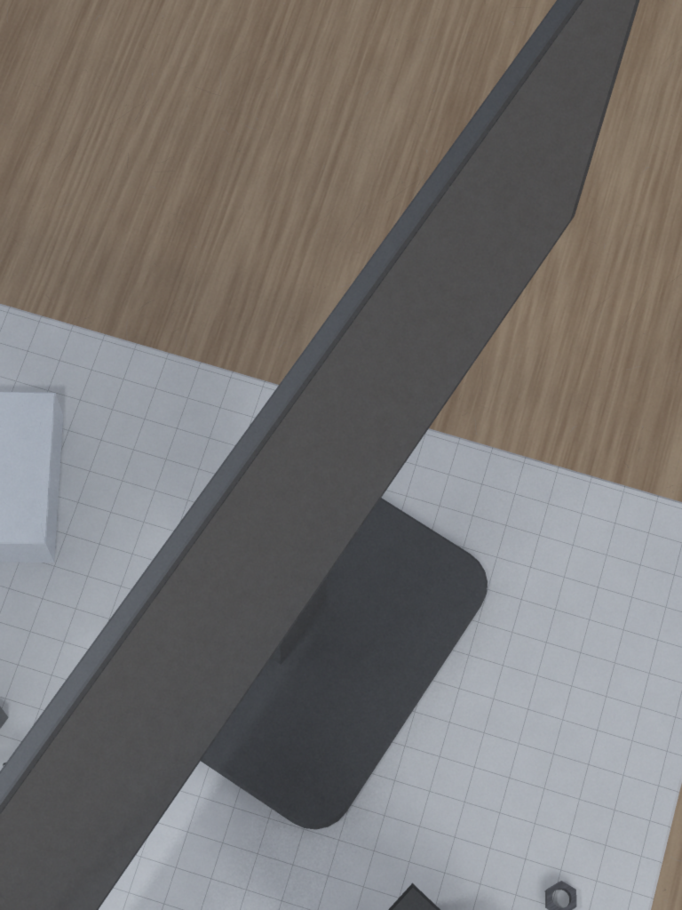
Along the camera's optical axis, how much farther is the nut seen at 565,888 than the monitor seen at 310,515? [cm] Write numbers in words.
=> Twenty-four centimetres.
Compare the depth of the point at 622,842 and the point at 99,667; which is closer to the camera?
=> The point at 99,667.
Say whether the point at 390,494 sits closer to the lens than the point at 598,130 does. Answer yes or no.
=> No.
